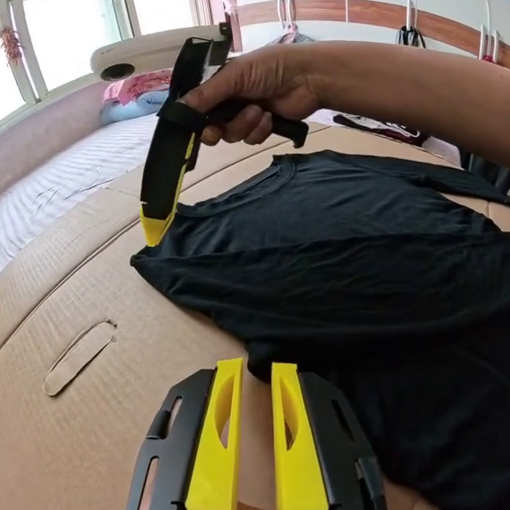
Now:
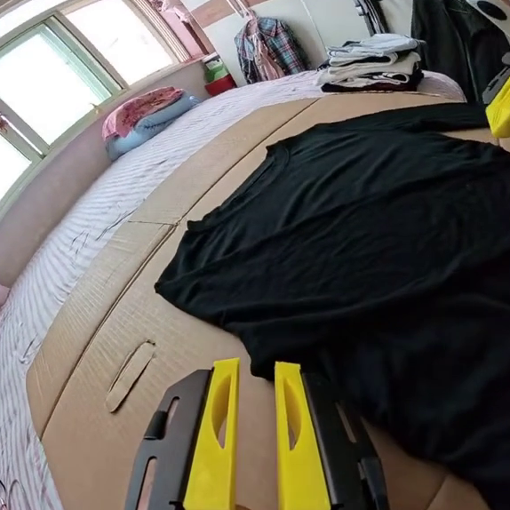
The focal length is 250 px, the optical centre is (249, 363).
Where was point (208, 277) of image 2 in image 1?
[199, 269]
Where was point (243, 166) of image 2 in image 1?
[243, 167]
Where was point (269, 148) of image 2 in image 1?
[276, 158]
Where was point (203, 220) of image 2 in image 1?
[194, 207]
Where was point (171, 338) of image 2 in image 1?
[138, 324]
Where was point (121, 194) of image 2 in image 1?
[103, 160]
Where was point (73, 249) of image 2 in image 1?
[36, 203]
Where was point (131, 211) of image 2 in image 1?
[109, 179]
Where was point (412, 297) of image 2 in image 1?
[402, 336]
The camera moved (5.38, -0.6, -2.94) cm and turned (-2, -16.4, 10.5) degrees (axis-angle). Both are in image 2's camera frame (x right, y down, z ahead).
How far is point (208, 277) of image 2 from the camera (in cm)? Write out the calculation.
Match in image 1: (199, 269)
Lens distortion: too large to triangulate
Estimated depth ≈ 34.8 cm
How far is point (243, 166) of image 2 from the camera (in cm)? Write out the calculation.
Match in image 1: (243, 167)
Lens distortion: too large to triangulate
Estimated depth ≈ 48.7 cm
